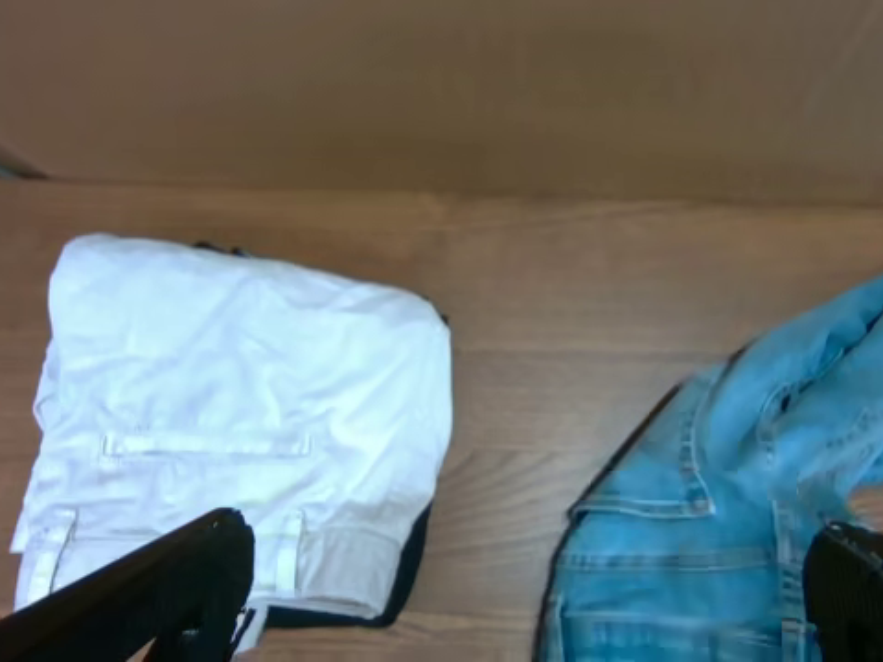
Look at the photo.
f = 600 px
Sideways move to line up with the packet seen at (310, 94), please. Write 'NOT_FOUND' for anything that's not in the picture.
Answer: NOT_FOUND
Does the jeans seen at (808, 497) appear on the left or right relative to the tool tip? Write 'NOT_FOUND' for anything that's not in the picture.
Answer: right
